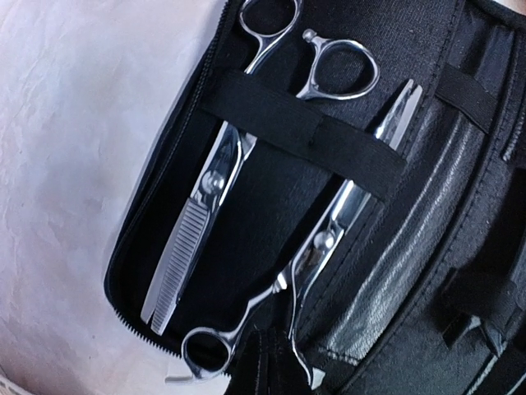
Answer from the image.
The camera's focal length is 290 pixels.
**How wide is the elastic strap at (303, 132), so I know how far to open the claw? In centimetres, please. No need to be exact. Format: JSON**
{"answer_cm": 2}

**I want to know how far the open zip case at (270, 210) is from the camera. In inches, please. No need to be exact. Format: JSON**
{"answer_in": 4}

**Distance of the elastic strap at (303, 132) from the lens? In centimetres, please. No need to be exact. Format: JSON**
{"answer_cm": 10}

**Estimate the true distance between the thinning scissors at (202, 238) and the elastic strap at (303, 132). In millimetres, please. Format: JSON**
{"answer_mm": 53}

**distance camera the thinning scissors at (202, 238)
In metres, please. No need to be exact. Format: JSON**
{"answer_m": 0.11}

